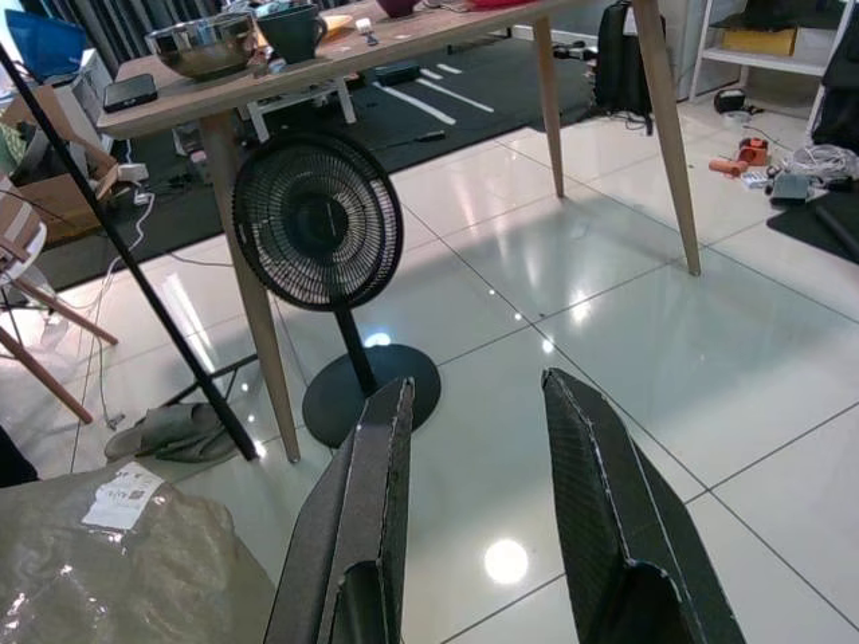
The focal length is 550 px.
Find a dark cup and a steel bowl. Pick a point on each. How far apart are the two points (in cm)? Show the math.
Dark cup: pixel (293, 30), depth ≈ 76.3 cm
Steel bowl: pixel (207, 47), depth ≈ 78.0 cm
Offset across the image ≈ 12.8 cm
Depth offset = 78.0 - 76.3 = 1.7 cm
Straight-line distance = √(offset across the image² + depth offset²) = √(12.8² + 1.7²) = 12.9 cm
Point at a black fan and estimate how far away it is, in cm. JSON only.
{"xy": [317, 215], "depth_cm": 91.2}
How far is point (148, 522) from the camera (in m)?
0.625
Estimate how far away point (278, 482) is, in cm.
105.5
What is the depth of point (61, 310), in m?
1.401
